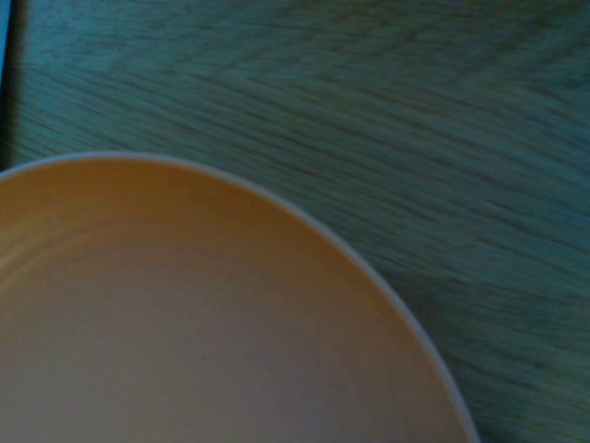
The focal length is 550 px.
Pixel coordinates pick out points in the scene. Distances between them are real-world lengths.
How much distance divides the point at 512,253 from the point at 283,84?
78 millimetres

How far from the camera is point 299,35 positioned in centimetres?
15.9

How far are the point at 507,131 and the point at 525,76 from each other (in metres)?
0.014

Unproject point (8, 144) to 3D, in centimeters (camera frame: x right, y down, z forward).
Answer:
(-9.9, -2.7, 18.8)

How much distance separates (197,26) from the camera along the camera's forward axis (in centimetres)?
16.8

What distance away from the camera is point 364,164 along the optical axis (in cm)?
15.4

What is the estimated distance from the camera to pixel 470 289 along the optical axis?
146 mm

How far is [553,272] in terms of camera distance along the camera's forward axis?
14.0 centimetres

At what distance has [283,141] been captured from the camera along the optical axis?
0.160 metres

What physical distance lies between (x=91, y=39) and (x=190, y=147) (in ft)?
0.165

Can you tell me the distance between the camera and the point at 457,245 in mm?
147

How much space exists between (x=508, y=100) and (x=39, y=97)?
147 mm

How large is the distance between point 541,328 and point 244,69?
0.108m

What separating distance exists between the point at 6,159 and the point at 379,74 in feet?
0.419

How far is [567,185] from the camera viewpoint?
0.457ft

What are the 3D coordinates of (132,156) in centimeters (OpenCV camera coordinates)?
(-5.2, -2.1, 16.9)

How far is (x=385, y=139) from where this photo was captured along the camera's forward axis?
15.2 cm

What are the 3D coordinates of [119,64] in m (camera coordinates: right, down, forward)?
(-0.058, -0.051, 0.176)
